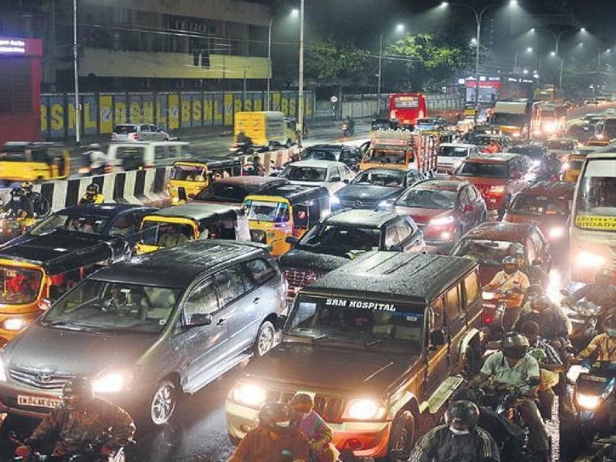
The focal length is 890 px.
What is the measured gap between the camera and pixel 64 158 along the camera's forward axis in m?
30.4

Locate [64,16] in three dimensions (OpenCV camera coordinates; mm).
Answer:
(-16047, -14170, 59470)

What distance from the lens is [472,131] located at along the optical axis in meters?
43.9

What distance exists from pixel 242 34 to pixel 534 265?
65.7 metres

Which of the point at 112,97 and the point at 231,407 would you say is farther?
the point at 112,97

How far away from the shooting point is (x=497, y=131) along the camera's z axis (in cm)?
4542

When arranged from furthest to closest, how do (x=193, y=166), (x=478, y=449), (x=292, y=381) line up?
1. (x=193, y=166)
2. (x=292, y=381)
3. (x=478, y=449)

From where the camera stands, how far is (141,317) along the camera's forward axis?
33.6 ft

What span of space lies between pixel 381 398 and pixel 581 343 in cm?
446

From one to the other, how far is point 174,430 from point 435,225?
10559 mm

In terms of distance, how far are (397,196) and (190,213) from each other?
24.2 feet

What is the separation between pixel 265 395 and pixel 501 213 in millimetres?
17710

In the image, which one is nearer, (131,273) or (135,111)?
(131,273)

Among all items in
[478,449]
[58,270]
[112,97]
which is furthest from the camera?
[112,97]

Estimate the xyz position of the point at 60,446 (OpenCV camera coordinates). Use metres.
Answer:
(-1.95, 1.70, 7.09)

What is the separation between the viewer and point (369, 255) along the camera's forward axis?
37.7 ft

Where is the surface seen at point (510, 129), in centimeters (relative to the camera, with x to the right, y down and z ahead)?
(1074, -538, 4698)

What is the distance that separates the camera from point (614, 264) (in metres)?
14.6

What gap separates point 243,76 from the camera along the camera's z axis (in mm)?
74505

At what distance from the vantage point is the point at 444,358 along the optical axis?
9554mm

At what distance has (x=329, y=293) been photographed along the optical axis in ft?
30.9

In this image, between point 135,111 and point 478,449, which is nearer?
point 478,449

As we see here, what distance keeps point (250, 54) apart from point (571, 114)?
28407mm
